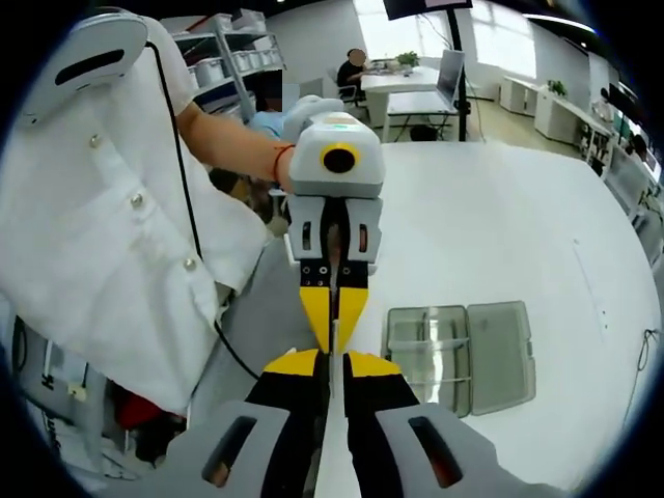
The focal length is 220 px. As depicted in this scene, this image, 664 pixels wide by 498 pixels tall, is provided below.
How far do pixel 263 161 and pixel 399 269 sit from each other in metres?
0.286

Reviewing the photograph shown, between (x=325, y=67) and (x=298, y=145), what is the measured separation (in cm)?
386.7

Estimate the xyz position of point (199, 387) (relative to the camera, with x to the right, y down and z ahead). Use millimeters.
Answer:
(-147, 148, 177)

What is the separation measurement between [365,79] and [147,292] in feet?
9.263

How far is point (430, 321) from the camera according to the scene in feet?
1.006

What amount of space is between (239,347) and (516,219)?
0.584 meters

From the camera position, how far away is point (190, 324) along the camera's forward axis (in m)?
0.171

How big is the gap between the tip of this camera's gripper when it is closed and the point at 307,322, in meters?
0.194

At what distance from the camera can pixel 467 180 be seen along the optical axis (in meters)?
0.483

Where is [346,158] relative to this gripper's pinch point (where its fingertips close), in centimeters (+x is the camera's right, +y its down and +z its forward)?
(0.5, -12.8, 1.8)

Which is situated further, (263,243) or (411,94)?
(411,94)

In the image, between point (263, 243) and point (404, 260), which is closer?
point (263, 243)

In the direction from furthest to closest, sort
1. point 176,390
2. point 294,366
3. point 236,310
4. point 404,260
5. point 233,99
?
point 233,99
point 404,260
point 236,310
point 176,390
point 294,366

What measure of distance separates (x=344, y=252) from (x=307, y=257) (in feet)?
0.098

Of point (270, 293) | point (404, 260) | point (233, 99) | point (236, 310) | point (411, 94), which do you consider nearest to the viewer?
point (236, 310)

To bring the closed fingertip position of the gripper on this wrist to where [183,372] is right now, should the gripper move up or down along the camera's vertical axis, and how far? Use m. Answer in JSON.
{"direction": "down", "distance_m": 0.059}

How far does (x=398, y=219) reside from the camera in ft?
1.498

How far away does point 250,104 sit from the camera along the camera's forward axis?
1565mm

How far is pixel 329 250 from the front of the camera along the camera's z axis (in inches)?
7.69

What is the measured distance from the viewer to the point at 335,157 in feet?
0.468

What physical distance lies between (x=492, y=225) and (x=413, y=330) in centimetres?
29.4

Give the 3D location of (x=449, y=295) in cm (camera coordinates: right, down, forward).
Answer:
(19.5, 6.9, 32.4)

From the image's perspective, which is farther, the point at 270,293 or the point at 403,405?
the point at 270,293

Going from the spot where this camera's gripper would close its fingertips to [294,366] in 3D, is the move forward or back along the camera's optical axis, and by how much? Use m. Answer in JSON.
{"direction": "back", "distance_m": 0.043}

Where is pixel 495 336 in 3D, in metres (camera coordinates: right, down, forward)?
(0.237, 0.121, 0.238)

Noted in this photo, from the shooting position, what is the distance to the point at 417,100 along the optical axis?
68.9cm

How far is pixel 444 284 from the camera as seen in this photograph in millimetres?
339
